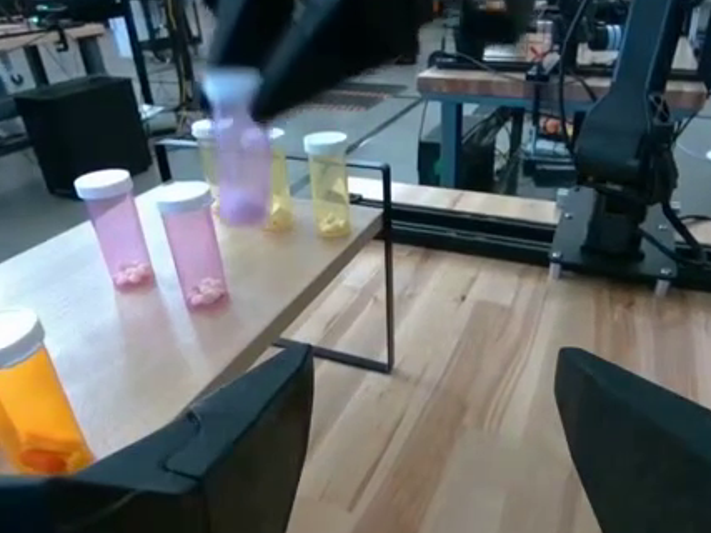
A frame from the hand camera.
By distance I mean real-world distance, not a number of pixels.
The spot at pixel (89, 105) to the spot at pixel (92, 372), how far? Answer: ~3.02 m.
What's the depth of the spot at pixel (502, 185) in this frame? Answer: ~2.29 m.
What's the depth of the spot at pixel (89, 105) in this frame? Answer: ~2.86 m.
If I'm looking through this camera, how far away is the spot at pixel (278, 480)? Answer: ~0.08 m.
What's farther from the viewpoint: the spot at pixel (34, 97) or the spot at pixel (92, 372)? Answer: The spot at pixel (34, 97).
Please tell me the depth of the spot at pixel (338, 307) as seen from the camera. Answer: ~0.54 m.
